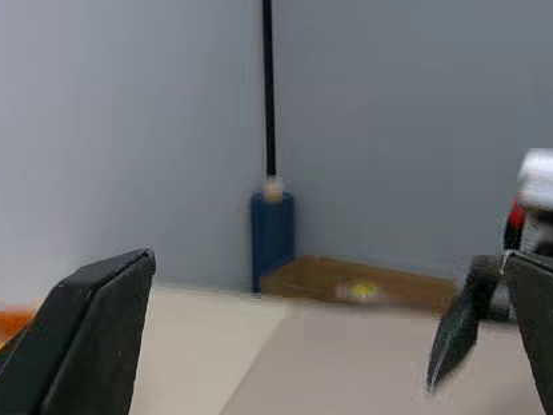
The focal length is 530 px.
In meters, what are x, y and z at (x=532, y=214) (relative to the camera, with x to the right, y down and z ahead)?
(0.127, 0.003, 0.257)

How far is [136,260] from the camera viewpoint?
0.311ft

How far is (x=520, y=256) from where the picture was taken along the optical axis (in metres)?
0.099

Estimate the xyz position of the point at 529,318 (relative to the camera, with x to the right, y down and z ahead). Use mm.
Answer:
(46, 20, 92)

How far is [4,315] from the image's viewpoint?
559 millimetres

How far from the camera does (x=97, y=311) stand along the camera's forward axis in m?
0.073

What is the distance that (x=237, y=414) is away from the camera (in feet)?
1.629

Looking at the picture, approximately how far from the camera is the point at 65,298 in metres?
0.075

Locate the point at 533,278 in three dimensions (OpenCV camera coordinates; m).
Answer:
(0.046, 0.013, 0.092)

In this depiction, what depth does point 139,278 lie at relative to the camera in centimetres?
9.4

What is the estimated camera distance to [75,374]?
0.214 feet

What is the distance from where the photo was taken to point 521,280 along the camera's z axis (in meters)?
0.096
